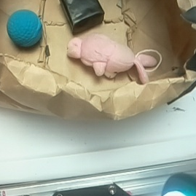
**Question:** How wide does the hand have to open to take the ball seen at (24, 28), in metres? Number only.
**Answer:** 0.042

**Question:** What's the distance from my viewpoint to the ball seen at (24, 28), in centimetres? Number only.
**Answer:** 28.2

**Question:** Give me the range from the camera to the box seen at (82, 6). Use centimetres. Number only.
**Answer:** 29.2

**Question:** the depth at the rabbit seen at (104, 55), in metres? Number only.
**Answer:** 0.287

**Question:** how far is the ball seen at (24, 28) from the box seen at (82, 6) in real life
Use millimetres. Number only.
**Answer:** 77

